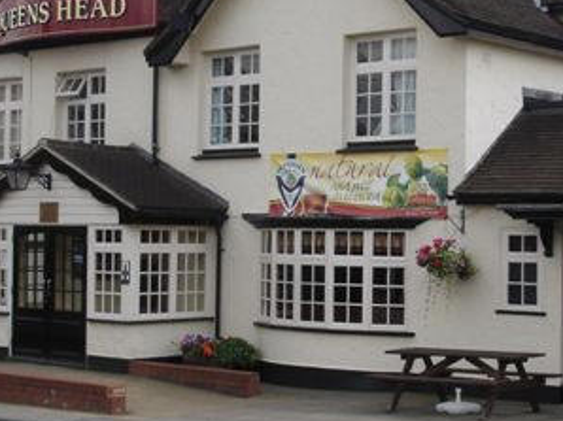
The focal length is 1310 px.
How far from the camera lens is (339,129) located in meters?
21.1

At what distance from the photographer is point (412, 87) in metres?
20.5

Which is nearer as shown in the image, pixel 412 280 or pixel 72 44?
pixel 412 280

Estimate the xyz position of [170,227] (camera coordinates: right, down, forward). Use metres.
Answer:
(-1.85, 0.28, 21.96)

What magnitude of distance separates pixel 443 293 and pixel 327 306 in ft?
6.70

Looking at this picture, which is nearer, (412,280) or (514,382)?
(514,382)

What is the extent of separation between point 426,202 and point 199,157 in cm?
481

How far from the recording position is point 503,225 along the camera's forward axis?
63.4 ft

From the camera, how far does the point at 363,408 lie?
61.1 ft

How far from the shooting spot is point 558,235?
61.9ft

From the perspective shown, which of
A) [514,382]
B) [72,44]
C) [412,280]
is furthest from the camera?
[72,44]

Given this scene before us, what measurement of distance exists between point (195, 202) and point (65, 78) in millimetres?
4904

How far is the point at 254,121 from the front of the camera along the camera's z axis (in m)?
22.6

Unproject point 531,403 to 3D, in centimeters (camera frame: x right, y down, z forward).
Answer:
(348, 268, 1818)

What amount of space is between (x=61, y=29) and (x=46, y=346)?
593cm

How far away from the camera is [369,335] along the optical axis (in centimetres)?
2054

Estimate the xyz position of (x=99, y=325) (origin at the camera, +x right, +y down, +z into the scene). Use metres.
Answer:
(-3.01, 1.90, 21.66)

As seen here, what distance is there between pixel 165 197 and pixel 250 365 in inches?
123

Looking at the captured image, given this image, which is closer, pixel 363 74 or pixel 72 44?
pixel 363 74

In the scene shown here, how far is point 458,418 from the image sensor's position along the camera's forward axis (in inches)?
685

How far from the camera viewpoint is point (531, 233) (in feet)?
62.6

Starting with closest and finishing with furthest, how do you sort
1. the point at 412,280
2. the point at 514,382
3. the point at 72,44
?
the point at 514,382
the point at 412,280
the point at 72,44

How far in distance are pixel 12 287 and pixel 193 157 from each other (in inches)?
157
